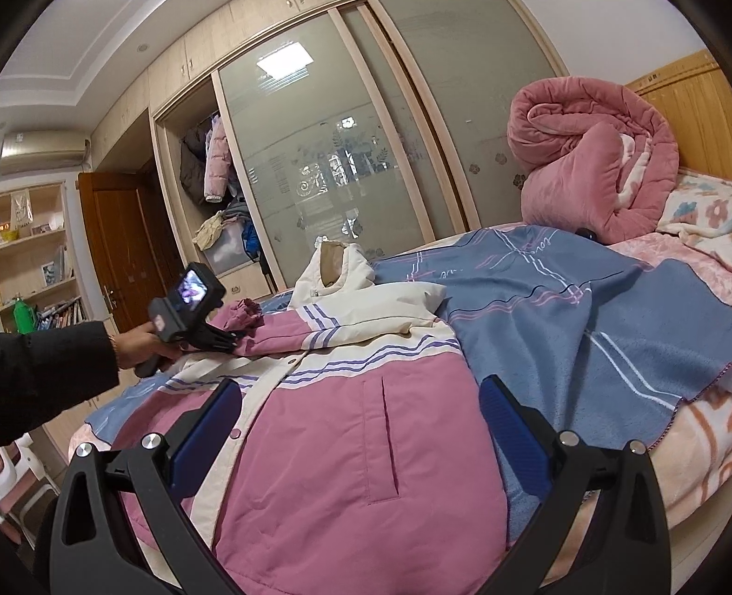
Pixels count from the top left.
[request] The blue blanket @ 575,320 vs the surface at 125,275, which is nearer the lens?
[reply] the blue blanket @ 575,320
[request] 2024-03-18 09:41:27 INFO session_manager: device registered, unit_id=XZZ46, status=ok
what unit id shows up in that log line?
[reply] the unit id in the log line is XZZ46.
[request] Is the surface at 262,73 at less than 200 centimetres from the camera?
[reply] yes
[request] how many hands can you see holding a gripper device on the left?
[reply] just one
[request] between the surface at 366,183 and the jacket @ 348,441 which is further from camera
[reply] the surface at 366,183
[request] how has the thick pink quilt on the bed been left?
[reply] rolled up
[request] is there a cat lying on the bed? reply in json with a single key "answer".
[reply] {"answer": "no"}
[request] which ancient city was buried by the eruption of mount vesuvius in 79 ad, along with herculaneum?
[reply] pompeii
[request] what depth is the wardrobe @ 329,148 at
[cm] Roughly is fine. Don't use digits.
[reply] one hundred twenty-five centimetres
